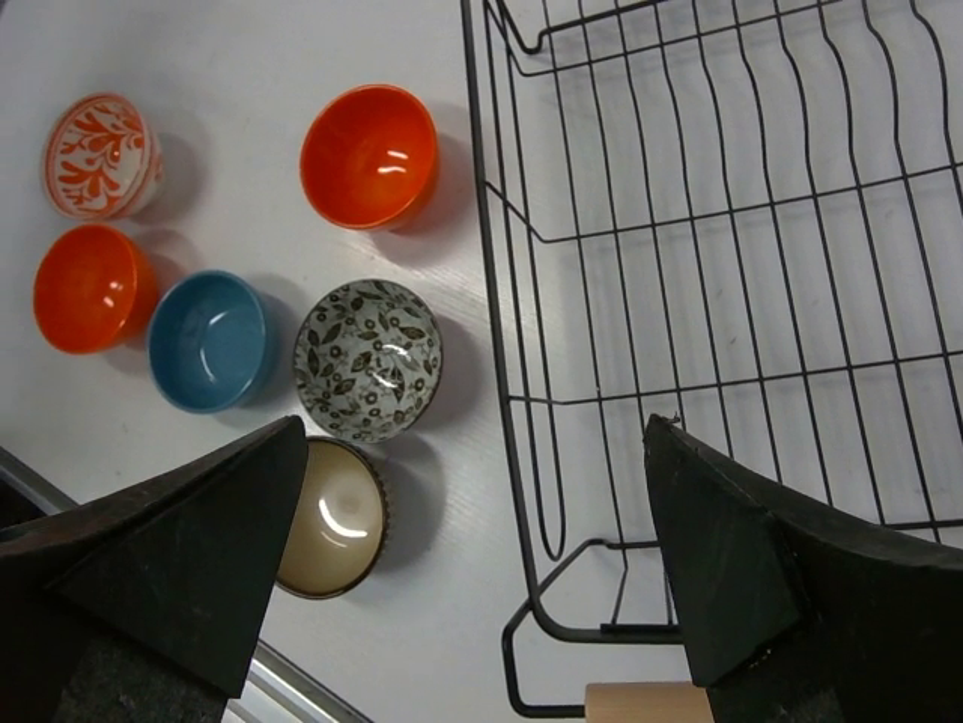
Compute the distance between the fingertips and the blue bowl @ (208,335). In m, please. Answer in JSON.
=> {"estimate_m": 0.441}
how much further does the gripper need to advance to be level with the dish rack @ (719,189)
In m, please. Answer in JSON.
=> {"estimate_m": 0.279}
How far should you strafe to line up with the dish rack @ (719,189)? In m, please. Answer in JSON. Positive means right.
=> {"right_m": 0.163}
